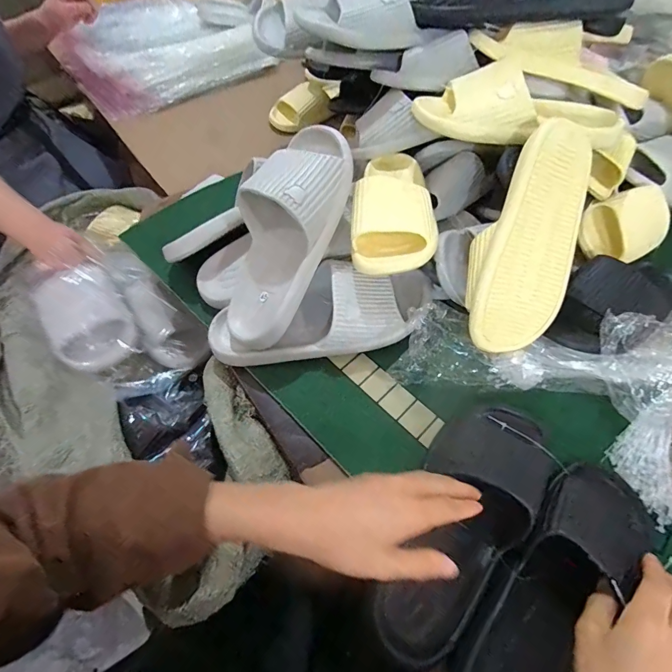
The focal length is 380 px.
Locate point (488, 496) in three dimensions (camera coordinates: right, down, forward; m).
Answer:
(0.145, 0.153, 0.361)

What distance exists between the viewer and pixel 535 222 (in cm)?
40.8

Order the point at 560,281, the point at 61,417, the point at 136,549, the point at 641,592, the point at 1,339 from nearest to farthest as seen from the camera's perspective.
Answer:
1. the point at 136,549
2. the point at 641,592
3. the point at 560,281
4. the point at 61,417
5. the point at 1,339

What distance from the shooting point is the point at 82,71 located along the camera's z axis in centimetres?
81.3

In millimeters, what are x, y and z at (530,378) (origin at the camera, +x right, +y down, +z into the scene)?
(226, 49, 442)

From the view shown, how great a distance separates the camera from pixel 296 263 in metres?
0.443

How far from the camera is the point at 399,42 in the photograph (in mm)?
526

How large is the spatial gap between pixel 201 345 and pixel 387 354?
0.287m

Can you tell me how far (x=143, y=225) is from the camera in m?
0.621

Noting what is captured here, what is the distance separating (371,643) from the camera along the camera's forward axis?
17.25 inches

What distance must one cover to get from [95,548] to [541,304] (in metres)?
0.468

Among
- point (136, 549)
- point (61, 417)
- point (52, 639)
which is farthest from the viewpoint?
point (52, 639)

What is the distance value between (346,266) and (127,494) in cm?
33.3

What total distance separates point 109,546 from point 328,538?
0.149 m

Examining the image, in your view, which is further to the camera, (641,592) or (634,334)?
(634,334)

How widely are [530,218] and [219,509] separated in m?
0.408

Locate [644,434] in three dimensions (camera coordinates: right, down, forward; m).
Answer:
(0.339, 0.108, 0.419)

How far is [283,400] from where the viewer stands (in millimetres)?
455

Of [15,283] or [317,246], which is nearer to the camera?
[317,246]

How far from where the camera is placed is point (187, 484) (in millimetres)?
302

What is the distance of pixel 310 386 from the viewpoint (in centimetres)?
46.2

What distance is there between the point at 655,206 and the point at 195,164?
93.1 cm

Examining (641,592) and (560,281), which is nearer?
(641,592)
